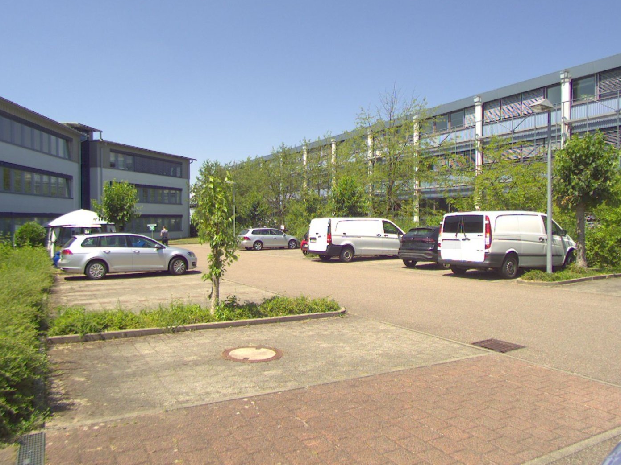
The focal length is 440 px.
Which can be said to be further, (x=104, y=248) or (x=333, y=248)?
(x=333, y=248)

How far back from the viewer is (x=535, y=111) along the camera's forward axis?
95.7 feet

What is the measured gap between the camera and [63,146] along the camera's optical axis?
3595 centimetres

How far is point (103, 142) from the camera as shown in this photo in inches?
1660

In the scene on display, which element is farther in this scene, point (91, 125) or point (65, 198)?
point (91, 125)

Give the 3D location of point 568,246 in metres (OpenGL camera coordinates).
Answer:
(8.01, -0.42, -14.41)

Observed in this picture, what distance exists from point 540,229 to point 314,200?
21604mm

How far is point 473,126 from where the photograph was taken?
32860 mm

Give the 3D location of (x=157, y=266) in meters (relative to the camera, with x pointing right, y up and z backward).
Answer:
(-5.16, -1.10, -14.66)

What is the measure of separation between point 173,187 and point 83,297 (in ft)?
148

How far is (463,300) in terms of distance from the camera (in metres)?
9.30

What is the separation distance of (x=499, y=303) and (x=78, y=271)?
11.7 m

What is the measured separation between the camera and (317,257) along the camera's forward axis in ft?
68.2

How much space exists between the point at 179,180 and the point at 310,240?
1506 inches

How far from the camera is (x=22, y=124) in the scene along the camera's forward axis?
2989cm

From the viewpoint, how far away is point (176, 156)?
53.3m

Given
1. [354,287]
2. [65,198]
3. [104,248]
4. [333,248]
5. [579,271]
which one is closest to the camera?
[354,287]

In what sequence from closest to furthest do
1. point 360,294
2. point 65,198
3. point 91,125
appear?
1. point 360,294
2. point 65,198
3. point 91,125

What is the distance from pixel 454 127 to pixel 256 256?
66.4ft

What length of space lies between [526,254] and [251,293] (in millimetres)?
8043

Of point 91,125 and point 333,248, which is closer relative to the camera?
point 333,248

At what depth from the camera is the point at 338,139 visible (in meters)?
40.4

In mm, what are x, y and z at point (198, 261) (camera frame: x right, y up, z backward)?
(-5262, -1288, -20510)
